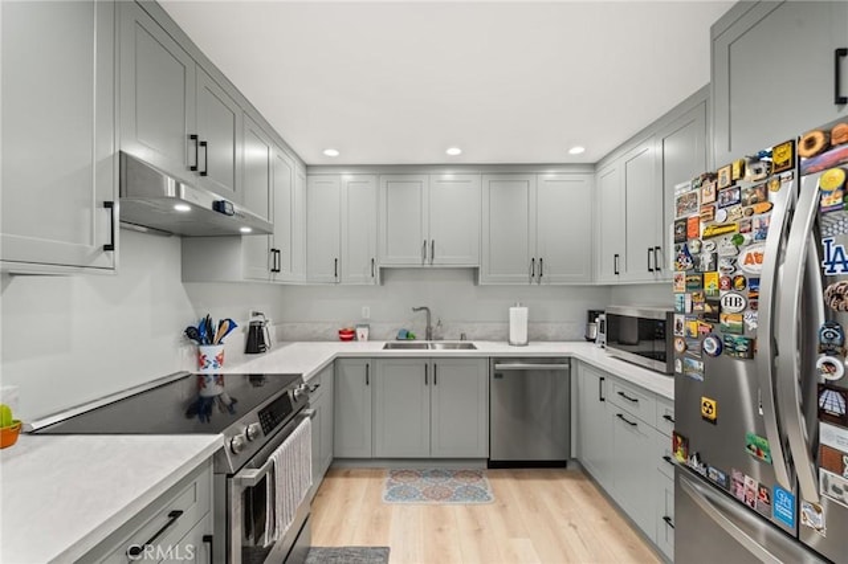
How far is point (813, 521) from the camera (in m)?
1.031
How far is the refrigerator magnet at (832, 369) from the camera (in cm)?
96.8
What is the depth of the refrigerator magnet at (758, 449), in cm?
118.5
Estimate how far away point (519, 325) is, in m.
3.385
